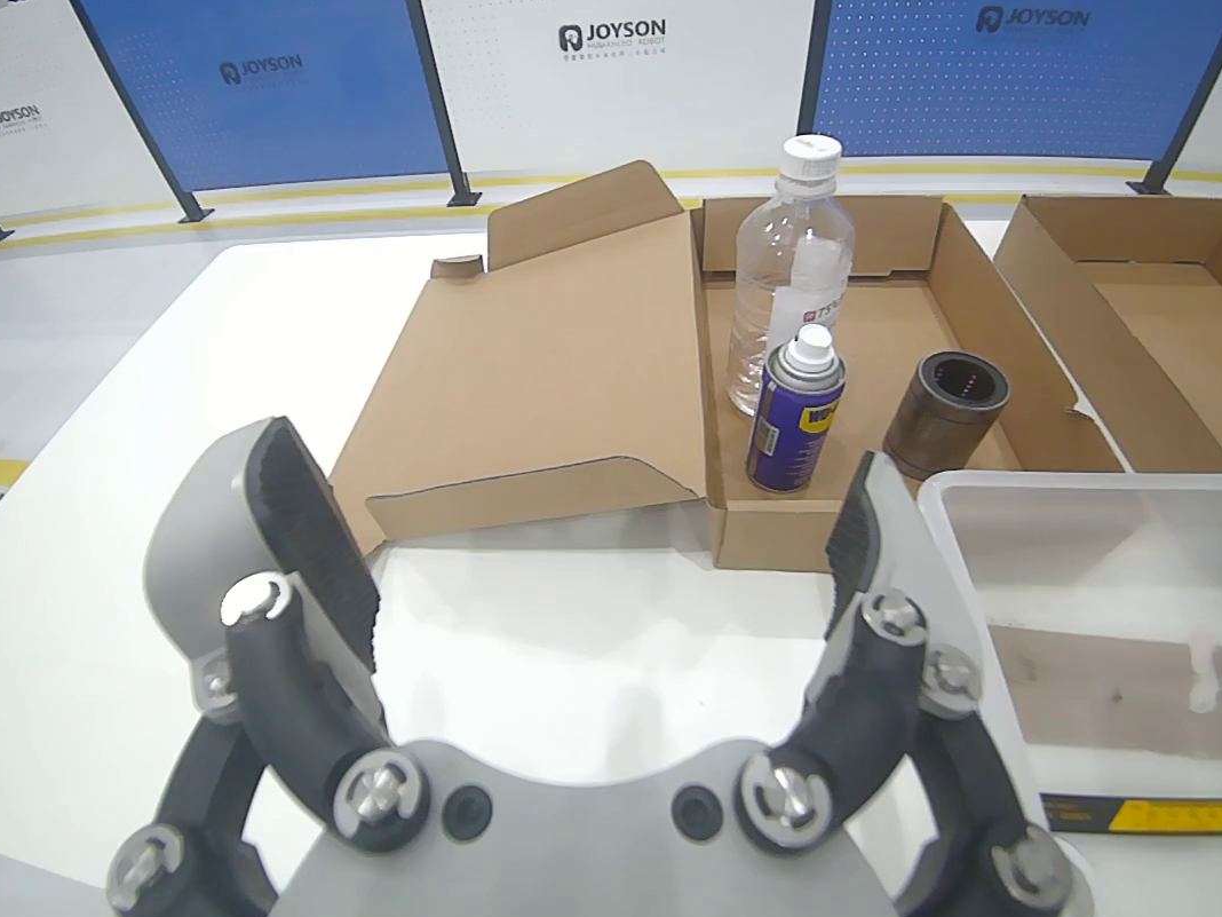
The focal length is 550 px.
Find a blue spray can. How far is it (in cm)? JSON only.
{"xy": [803, 378], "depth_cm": 28.9}
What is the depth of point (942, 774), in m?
0.074
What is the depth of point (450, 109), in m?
2.312
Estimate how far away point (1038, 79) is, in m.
1.915
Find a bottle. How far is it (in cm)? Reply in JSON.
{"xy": [793, 248], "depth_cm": 30.0}
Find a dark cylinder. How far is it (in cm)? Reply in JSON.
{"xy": [920, 433], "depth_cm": 32.9}
